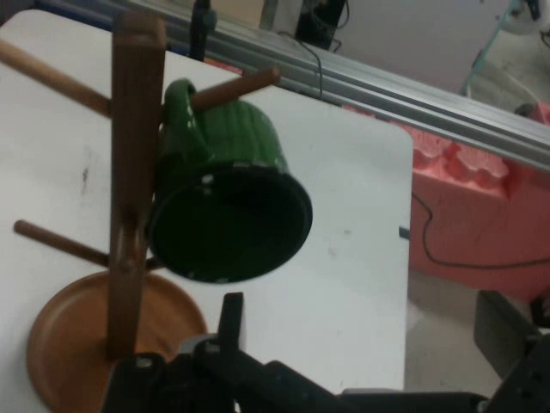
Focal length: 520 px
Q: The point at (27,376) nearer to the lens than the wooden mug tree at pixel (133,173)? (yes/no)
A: no
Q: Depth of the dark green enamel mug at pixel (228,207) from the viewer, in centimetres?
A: 34cm
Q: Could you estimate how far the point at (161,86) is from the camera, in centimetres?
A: 24cm
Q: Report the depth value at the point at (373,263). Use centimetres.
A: 59cm
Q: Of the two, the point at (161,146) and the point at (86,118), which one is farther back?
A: the point at (86,118)
